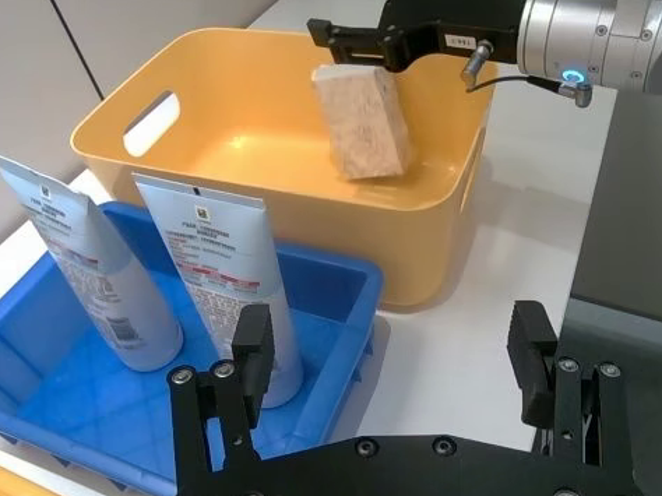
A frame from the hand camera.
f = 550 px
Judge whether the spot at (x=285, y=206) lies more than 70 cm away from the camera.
no
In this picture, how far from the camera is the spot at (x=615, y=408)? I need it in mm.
137
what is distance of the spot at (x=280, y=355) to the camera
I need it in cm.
34.7
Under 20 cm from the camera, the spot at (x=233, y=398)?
yes
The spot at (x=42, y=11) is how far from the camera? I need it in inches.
21.3
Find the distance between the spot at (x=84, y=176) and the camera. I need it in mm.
597
